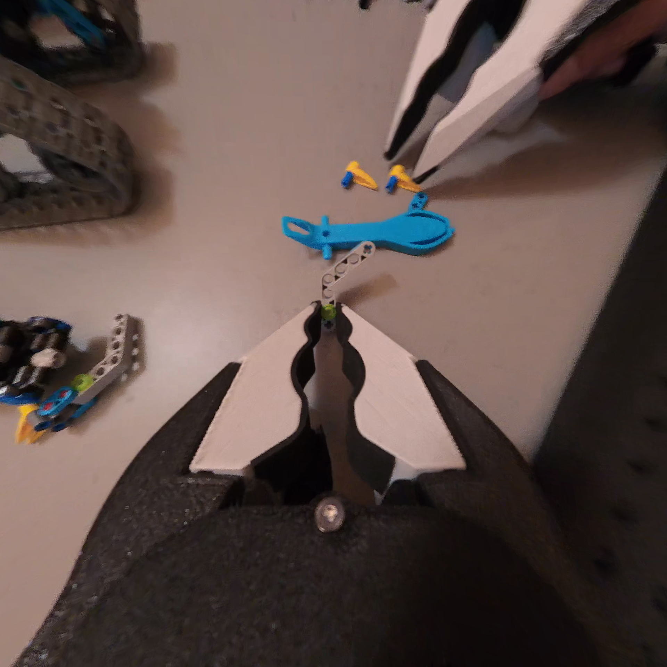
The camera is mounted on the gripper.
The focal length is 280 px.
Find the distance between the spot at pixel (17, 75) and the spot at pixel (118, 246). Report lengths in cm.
7.8 centimeters.

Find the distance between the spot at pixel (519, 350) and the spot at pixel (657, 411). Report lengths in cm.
5.7 centimeters.

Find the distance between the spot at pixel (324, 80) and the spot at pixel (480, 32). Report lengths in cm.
10.3 centimeters.

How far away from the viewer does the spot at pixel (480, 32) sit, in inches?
5.8 inches.

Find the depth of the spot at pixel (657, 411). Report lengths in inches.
4.9 inches.

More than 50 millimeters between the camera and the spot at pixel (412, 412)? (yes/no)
Yes.

